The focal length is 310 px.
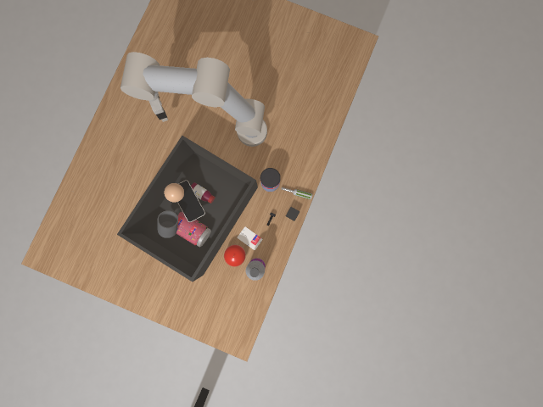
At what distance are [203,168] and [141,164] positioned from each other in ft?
0.81

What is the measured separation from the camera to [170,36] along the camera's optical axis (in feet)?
4.22

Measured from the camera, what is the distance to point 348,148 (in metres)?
2.15

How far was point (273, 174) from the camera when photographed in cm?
111.9

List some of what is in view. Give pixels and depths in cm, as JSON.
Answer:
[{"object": "mug", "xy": [168, 221], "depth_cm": 111.6}, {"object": "ball", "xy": [174, 192], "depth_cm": 104.7}, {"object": "card", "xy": [249, 238], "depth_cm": 120.4}, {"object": "bottle", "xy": [255, 269], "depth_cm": 100.4}]

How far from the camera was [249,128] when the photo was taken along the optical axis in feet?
3.46

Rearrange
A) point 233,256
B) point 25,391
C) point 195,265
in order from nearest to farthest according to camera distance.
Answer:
point 233,256 < point 195,265 < point 25,391

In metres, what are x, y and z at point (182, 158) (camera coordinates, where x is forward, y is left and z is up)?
(1.162, 0.333, 0.167)

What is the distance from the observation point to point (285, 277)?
206.4 centimetres

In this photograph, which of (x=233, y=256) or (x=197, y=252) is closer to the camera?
(x=233, y=256)

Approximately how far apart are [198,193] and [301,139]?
0.46m

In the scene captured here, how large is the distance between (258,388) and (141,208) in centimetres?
154.1

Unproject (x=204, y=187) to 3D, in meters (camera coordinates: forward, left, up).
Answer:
(1.220, 0.262, 0.062)

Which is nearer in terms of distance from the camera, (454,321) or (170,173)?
(170,173)

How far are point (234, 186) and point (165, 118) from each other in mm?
355

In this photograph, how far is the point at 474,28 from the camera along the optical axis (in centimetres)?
224.8

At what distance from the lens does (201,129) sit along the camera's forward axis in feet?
4.09

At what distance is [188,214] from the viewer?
3.689 feet
